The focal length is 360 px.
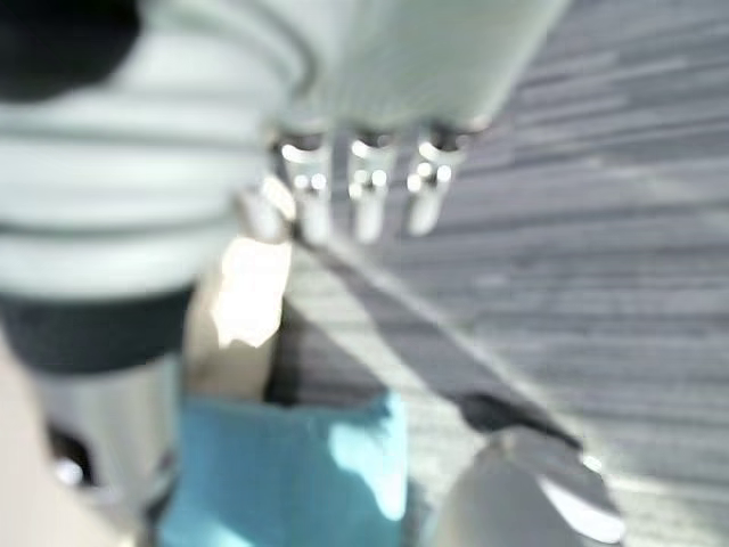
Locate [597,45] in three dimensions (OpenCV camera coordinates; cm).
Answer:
(40.8, -40.2, 58.3)

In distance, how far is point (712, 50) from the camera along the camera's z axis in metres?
0.510

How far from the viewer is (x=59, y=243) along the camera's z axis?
0.208ft

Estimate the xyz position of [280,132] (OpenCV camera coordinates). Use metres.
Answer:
(-0.020, -0.047, 0.108)

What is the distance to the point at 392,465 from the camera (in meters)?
0.465

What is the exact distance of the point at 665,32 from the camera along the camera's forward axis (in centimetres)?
54.4

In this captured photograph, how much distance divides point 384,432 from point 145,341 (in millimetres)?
438

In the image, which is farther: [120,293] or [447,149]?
[447,149]

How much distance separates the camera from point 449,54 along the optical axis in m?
0.104

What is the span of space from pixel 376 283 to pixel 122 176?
594 millimetres

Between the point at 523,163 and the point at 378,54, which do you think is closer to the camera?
the point at 378,54

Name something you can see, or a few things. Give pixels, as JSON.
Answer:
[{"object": "blue cushion", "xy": [286, 480]}]

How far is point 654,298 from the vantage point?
1.552ft

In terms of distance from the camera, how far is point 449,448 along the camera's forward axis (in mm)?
529

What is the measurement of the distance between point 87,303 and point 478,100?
0.119m

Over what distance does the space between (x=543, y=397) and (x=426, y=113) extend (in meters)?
0.499

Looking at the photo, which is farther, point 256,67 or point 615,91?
point 615,91

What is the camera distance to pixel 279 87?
72mm
